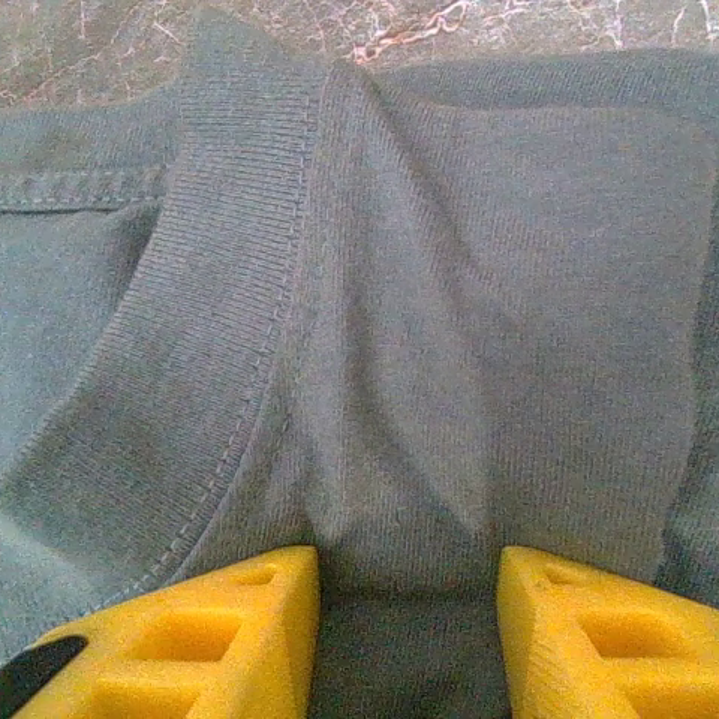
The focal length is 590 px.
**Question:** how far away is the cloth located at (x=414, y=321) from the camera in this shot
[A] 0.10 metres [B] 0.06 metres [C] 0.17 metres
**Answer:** [A] 0.10 metres

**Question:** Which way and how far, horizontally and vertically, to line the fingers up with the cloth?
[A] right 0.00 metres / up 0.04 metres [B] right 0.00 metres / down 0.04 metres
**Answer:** [A] right 0.00 metres / up 0.04 metres

